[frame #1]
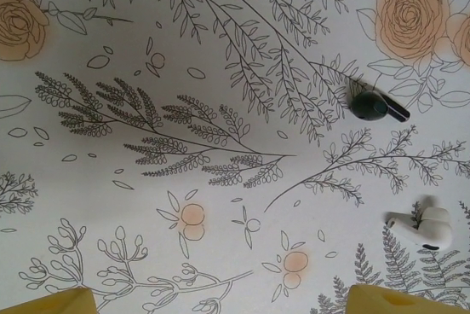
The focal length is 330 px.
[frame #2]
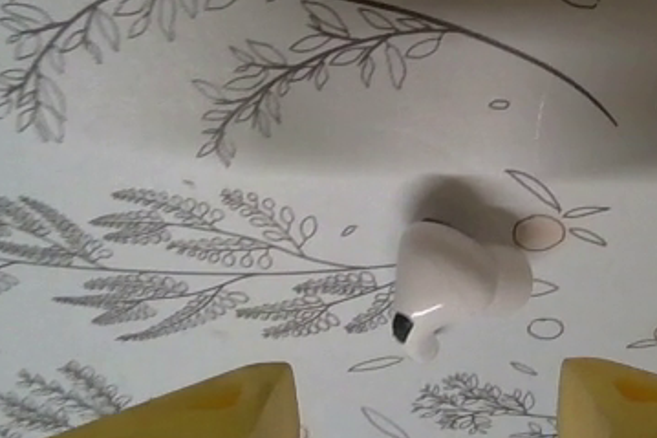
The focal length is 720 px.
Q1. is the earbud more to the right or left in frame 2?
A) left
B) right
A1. B) right

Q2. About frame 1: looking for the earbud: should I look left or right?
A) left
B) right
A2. B) right

